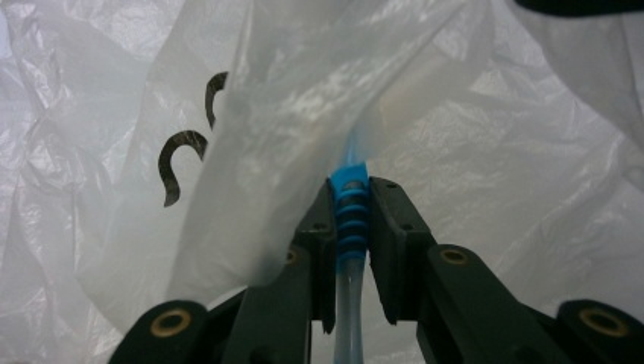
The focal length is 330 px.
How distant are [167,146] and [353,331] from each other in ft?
0.526

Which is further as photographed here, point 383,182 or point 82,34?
point 82,34

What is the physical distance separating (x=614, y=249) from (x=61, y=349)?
31.0cm

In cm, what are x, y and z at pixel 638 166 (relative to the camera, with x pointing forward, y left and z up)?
(22.9, -22.1, 1.2)

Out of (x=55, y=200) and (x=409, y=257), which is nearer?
(x=409, y=257)

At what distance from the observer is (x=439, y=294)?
6.2 cm

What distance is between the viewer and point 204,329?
5.7 cm

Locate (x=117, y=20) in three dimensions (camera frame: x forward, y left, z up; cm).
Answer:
(23.4, 14.6, 11.6)

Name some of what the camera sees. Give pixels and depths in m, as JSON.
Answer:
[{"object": "blue ribbed strip", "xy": [350, 217], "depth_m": 0.095}]

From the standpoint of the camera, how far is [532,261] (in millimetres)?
193

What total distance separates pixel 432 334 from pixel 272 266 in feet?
0.119

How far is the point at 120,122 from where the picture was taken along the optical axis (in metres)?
0.201

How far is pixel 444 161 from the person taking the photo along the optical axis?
0.212m

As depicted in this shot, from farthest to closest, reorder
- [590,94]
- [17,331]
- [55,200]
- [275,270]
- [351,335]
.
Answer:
[590,94], [55,200], [17,331], [351,335], [275,270]

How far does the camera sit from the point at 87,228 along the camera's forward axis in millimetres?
177

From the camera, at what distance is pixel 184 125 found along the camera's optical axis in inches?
8.01

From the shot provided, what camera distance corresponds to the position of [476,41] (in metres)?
0.247

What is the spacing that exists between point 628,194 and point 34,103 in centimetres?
38.7
